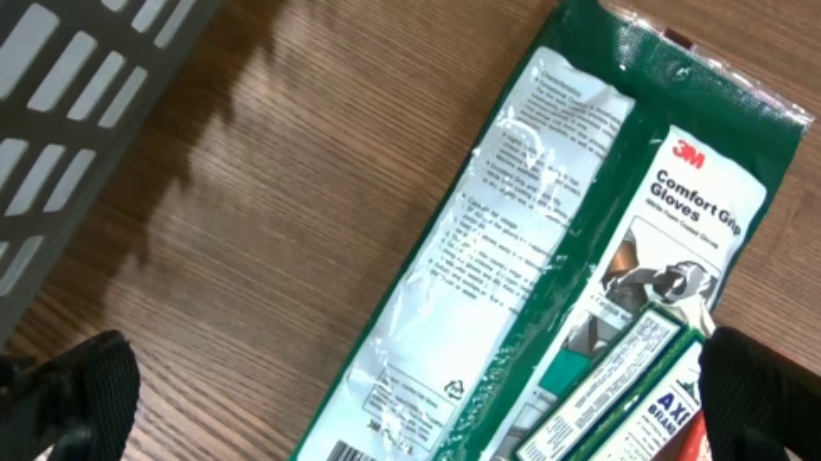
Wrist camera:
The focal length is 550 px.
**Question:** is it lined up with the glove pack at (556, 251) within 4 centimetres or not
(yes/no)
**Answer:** No.

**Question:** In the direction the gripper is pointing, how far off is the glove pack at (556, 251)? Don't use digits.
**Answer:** Thirteen centimetres.

